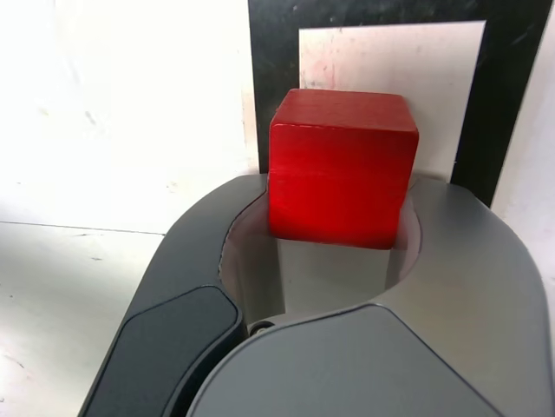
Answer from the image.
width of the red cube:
1.6 in
